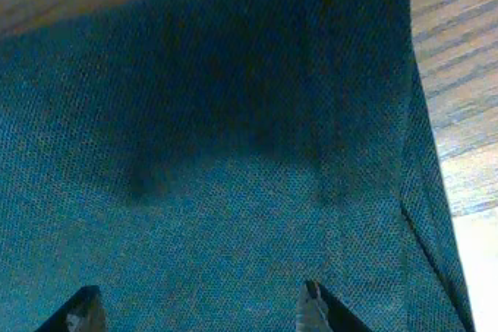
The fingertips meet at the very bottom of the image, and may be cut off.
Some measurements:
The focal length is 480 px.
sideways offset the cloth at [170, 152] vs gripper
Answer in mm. left: 7 mm
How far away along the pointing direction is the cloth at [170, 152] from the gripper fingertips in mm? 40 mm
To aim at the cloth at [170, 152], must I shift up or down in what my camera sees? up
